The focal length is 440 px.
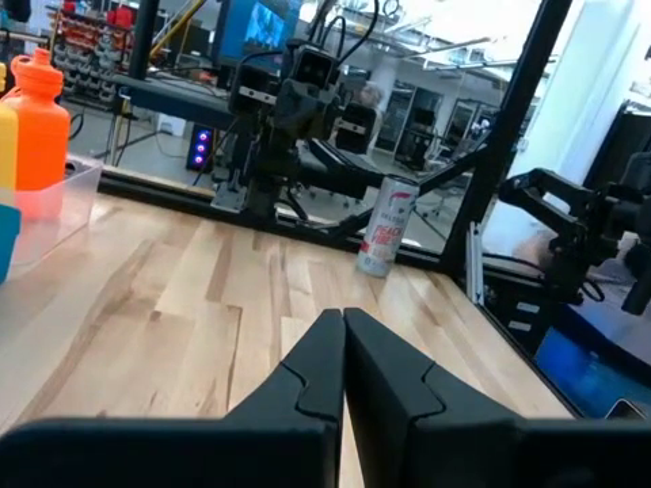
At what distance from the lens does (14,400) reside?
279mm

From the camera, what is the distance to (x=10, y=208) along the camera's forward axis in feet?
1.271

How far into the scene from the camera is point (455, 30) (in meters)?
4.158

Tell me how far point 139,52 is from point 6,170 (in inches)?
33.12

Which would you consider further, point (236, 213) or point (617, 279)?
point (617, 279)

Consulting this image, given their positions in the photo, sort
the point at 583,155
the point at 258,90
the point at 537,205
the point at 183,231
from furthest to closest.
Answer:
the point at 583,155
the point at 537,205
the point at 183,231
the point at 258,90

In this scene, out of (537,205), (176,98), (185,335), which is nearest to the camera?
(185,335)

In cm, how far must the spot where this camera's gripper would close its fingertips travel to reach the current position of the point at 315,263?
57.0

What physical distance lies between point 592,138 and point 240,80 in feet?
13.449

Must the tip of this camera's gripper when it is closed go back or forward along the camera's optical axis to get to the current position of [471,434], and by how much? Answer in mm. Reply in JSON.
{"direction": "back", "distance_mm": 64}

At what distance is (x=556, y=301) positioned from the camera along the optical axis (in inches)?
33.74

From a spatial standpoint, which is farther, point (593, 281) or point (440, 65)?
point (440, 65)

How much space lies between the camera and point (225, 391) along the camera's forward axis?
35.2 centimetres

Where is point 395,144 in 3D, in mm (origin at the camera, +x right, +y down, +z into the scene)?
(648, -932, 4157)

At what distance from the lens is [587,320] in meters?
0.866

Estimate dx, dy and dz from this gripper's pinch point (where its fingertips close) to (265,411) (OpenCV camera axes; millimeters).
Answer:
(-13, 3, -50)

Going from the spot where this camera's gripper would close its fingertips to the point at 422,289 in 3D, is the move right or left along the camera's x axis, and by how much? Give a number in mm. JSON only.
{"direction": "right", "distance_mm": 148}

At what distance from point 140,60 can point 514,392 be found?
1170mm

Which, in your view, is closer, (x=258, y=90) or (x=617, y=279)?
(x=258, y=90)

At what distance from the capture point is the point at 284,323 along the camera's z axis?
48.1 centimetres

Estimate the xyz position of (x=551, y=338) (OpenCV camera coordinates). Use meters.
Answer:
(0.449, 0.188, 0.891)

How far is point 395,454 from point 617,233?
876mm

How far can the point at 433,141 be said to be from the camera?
13.187ft

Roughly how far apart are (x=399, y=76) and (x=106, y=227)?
13.372 feet

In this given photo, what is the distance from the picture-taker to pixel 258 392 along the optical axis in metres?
0.065

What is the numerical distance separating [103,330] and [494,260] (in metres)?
0.762

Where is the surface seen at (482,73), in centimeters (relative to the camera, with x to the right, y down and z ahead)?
(142.8, -155.7, 408.7)
